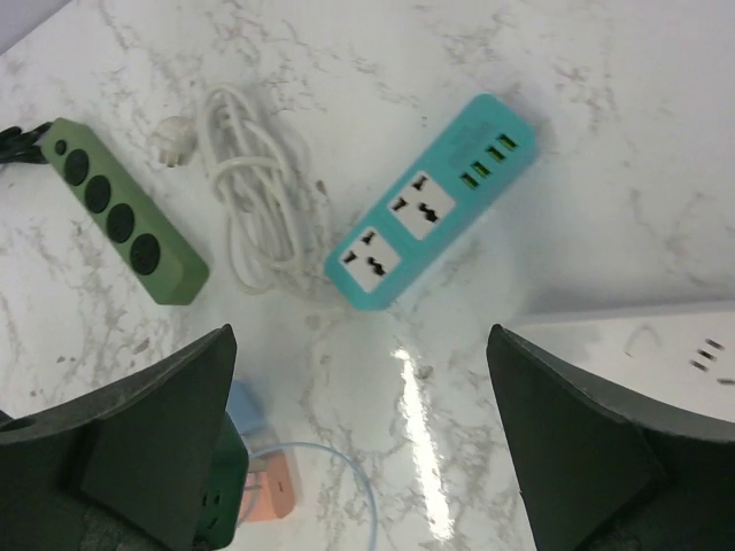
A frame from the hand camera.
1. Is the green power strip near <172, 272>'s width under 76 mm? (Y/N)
Y
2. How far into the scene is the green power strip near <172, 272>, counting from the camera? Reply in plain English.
The depth is 378 mm.
